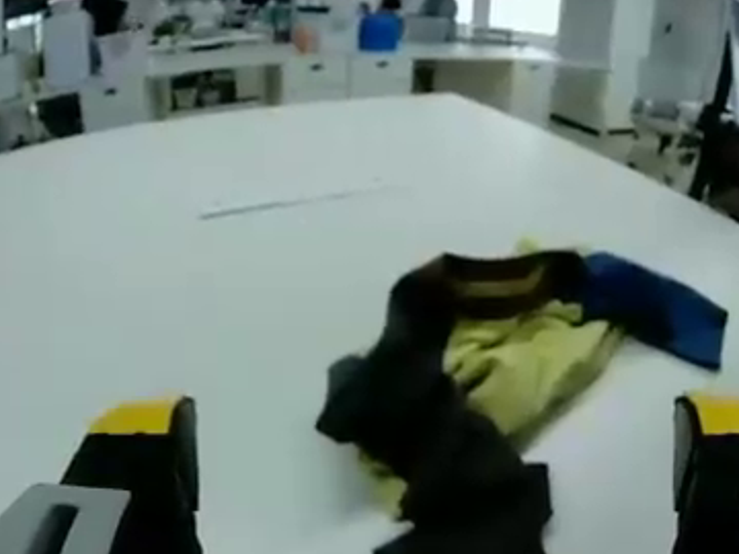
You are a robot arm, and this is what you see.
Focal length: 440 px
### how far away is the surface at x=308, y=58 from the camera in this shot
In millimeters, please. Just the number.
2188

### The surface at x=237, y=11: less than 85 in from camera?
No.

